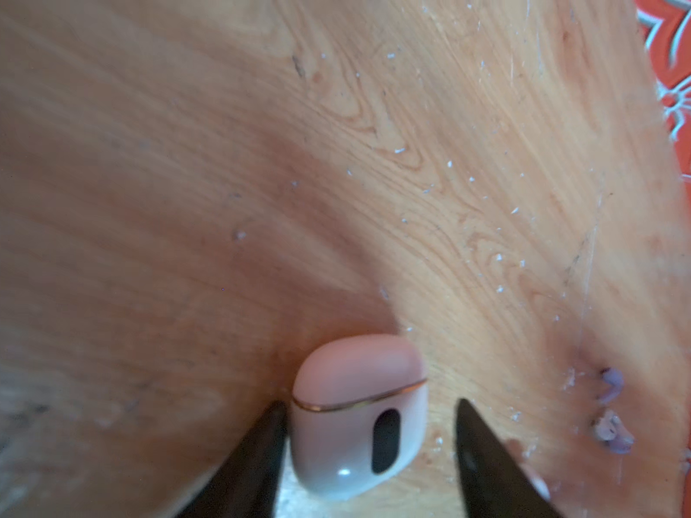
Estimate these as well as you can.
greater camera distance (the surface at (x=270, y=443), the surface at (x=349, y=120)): the surface at (x=349, y=120)
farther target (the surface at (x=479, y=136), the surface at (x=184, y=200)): the surface at (x=479, y=136)
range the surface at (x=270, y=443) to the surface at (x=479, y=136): 16.1 centimetres
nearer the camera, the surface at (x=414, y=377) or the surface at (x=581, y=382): the surface at (x=414, y=377)
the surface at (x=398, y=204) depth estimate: 12.7 centimetres
